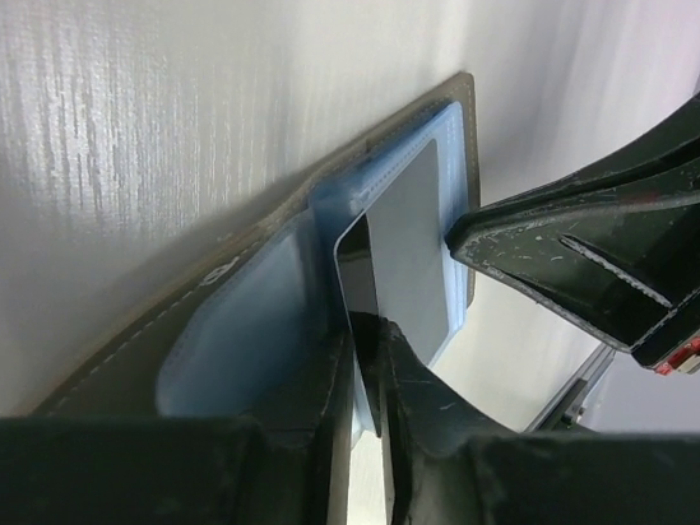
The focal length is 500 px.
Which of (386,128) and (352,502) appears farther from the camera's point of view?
(352,502)

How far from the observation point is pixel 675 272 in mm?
174

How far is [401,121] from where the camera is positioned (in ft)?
0.49

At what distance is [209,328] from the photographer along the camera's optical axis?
0.333 feet

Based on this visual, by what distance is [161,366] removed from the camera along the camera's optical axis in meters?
0.10

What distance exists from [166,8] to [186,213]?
0.125ft

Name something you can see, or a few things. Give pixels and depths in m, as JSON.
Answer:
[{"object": "silvery-grey credit card", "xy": [409, 250], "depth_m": 0.151}]

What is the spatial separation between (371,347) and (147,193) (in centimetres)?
7.5

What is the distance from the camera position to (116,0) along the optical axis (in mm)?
82

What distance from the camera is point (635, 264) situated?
0.587 feet

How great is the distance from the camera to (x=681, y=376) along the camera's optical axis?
0.67 metres

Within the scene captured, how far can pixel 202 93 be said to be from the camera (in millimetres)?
98

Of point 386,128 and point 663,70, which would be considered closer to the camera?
point 386,128

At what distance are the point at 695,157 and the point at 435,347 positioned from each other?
11.0cm

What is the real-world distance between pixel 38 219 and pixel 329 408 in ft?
0.19

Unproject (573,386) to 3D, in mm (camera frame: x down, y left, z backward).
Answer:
(134, -241, -527)

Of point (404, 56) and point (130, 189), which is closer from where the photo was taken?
point (130, 189)

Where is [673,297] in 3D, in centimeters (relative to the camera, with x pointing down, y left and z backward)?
(1.2, -11.4, -17.1)
